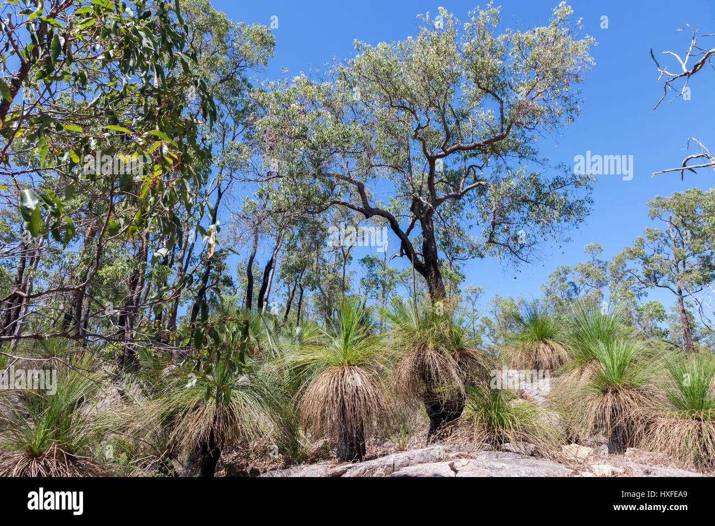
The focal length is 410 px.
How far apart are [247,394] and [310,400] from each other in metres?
0.66

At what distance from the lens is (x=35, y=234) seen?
51.4 inches

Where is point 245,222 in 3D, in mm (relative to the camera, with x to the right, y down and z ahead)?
(-3498, -1263, 12766)

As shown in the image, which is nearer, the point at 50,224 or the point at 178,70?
the point at 50,224

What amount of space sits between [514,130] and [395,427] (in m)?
9.37

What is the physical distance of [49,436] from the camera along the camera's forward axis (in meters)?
3.50

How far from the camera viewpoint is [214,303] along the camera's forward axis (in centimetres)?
242

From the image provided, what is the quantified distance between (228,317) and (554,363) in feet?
21.5

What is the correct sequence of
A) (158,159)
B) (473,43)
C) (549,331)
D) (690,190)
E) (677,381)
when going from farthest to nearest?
1. (690,190)
2. (473,43)
3. (549,331)
4. (677,381)
5. (158,159)

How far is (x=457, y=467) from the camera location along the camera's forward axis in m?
3.53

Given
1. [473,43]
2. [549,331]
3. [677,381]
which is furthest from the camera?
[473,43]

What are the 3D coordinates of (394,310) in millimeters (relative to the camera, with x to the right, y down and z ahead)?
(482, 619, 5379)

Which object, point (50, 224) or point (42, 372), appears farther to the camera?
point (42, 372)

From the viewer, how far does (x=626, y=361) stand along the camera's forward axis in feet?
16.5

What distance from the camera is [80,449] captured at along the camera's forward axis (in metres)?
3.65

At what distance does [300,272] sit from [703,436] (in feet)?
45.6

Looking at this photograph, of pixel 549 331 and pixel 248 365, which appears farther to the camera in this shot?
pixel 549 331

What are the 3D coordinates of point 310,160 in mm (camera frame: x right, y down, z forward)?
(-1077, -2349, 9352)

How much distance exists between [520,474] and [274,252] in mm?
12696

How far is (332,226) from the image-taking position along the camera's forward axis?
45.6ft

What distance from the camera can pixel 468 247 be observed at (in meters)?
13.3

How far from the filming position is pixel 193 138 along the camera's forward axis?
2.38 meters

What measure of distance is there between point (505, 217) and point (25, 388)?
10.3 metres
